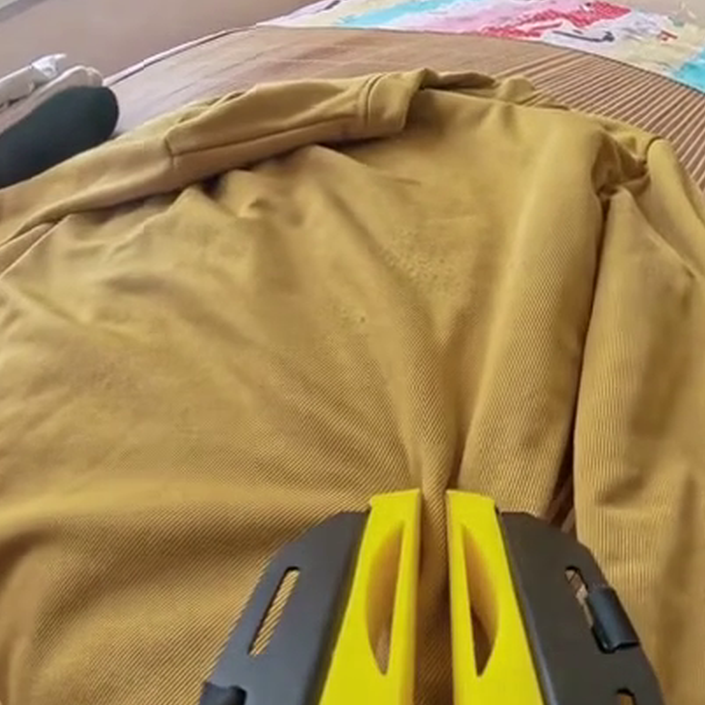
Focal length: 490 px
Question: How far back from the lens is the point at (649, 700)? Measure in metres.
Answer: The point at (649, 700) sits about 0.05 metres away.

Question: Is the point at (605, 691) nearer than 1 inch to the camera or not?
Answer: No.

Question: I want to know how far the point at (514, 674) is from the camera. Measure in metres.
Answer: Looks like 0.06 metres.

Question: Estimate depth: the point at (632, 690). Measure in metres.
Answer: About 0.06 metres.

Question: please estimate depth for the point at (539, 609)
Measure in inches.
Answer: Estimated at 3 inches.

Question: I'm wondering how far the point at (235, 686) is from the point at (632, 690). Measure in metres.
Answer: It comes to 0.07 metres.

